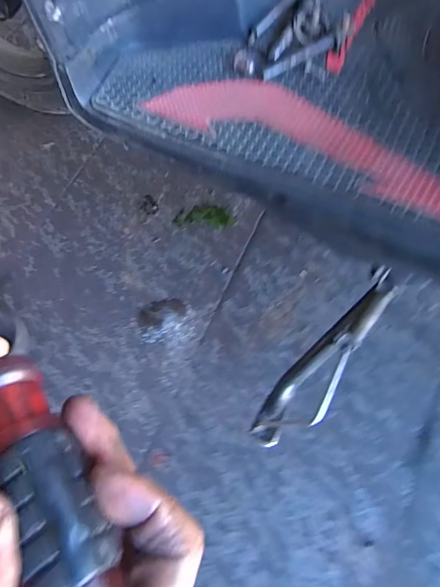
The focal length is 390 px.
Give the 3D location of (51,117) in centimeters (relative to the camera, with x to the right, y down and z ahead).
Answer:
(-28.5, -29.7, 66.4)

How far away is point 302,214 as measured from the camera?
11.09 inches

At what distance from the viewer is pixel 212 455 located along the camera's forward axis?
0.469 meters

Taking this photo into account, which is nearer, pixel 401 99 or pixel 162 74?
pixel 401 99

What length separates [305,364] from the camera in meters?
0.388

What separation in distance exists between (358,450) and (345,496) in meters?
0.054

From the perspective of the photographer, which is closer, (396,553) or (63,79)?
(63,79)

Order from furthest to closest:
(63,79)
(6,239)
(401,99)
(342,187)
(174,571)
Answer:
(6,239) > (63,79) > (401,99) > (342,187) > (174,571)

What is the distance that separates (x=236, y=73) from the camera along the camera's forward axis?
32.8cm

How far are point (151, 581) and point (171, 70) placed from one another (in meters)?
0.363

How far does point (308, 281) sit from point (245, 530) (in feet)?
1.047

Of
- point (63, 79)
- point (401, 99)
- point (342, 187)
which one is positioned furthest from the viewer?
point (63, 79)

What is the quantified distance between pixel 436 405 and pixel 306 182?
1.228 feet

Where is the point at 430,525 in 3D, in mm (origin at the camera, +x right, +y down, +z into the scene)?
(237, 261, 441)

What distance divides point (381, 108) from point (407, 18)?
113 millimetres

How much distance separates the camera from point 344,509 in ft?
1.466

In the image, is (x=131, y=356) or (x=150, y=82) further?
(x=131, y=356)

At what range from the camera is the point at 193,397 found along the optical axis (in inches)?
19.53

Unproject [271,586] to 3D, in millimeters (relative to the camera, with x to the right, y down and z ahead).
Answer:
(55, 313, 420)

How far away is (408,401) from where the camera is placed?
0.495 meters

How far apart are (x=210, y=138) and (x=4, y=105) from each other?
565 mm

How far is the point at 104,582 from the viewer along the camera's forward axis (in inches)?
4.95

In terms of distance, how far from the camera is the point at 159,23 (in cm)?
34.6
